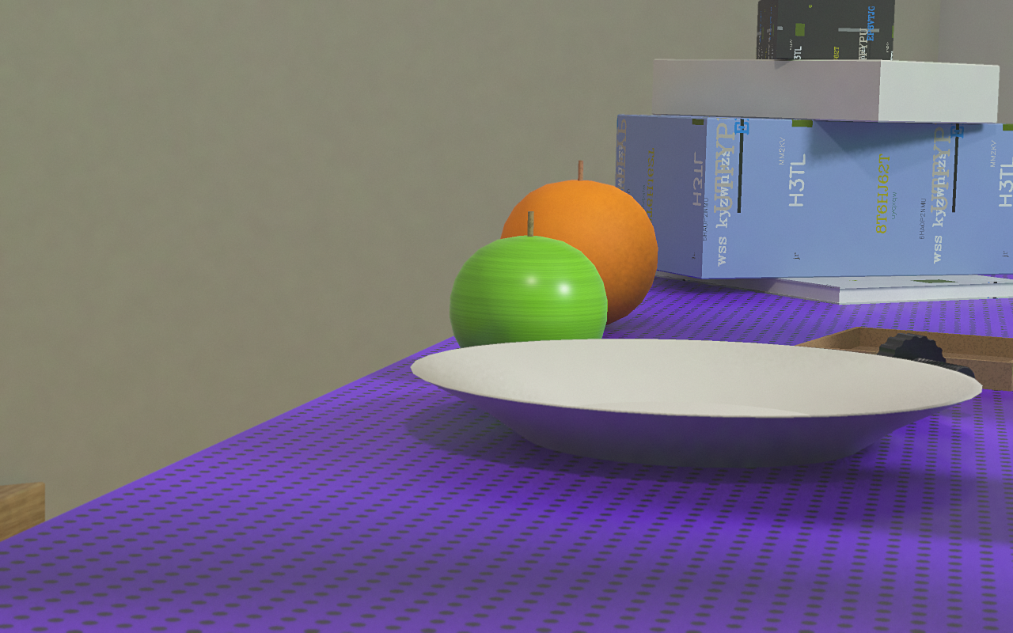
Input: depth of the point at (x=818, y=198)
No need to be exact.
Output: Approximately 1.2 m.
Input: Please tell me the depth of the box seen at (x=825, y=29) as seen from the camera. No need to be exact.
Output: Its depth is about 1.2 m.
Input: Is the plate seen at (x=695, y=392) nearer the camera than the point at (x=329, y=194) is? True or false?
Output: True.
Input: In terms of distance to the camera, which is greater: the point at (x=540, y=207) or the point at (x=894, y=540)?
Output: The more distant is the point at (x=540, y=207).
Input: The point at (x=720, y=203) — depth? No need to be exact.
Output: It's about 1.2 m away.
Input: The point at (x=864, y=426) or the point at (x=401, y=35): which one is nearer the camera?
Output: It's the point at (x=864, y=426).
